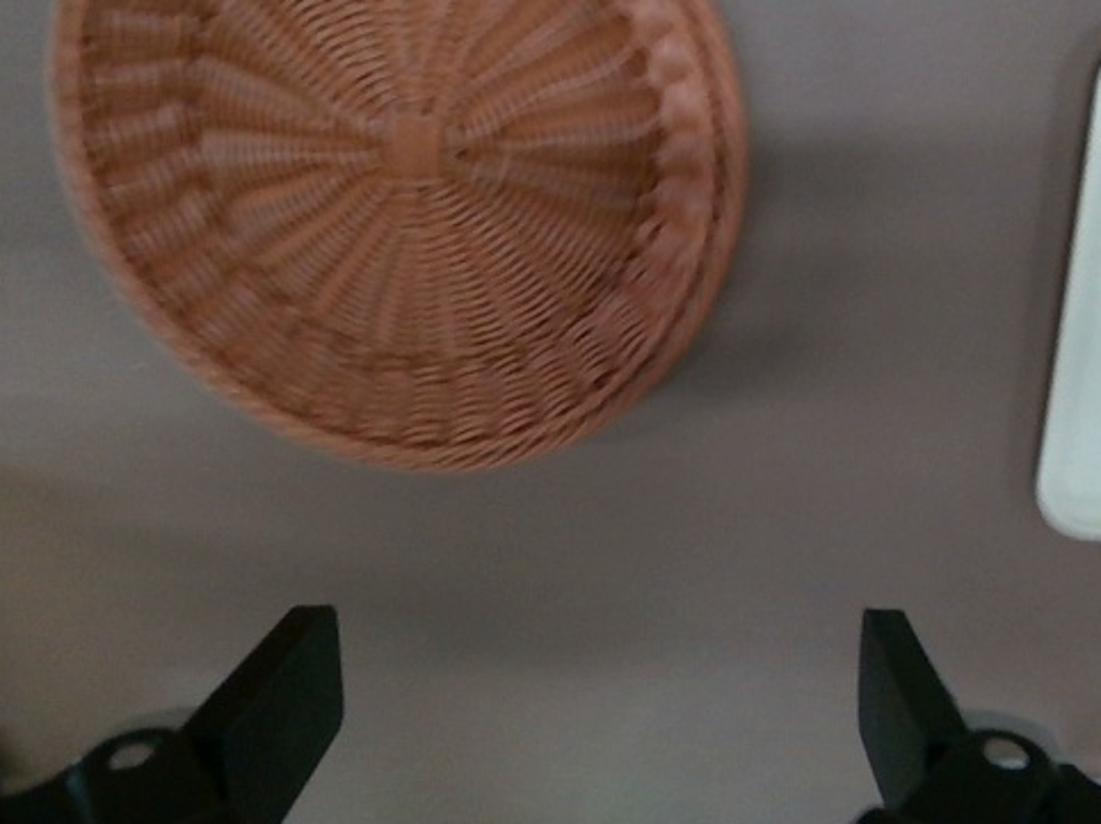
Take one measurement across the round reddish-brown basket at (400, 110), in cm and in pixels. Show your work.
Actual span ≈ 28.9 cm
Edges: (58, 124), (743, 124)
Apparent span = 743 - 58 = 685 px
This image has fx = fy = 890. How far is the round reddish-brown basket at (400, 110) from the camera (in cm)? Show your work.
Distance = focal length * actual span / apparent span = 890 * 28.9 / 685 = 37.5 cm
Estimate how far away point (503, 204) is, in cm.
41.9
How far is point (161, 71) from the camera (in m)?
0.392
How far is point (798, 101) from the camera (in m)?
0.400
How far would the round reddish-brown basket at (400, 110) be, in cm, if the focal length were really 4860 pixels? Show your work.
Distance = focal length * actual span / apparent span = 4860 * 28.9 / 685 = 205.0 cm
